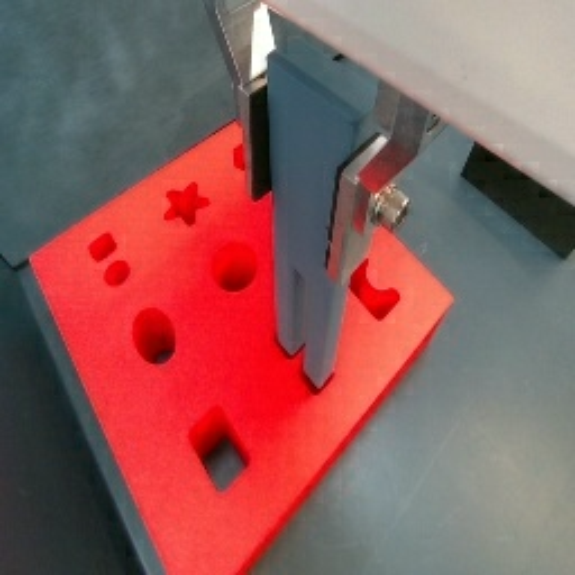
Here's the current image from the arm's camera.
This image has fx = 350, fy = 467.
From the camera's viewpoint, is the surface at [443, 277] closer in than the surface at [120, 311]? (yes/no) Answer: no
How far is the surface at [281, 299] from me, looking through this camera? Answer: roughly 20.0 cm
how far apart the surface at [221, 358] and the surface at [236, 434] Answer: roughly 4.0 cm
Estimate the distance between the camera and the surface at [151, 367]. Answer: roughly 23.1 cm
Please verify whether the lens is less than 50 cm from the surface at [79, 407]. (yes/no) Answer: yes
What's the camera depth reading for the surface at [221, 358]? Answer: roughly 23.5 cm
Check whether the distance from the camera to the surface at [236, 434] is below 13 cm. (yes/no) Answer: no
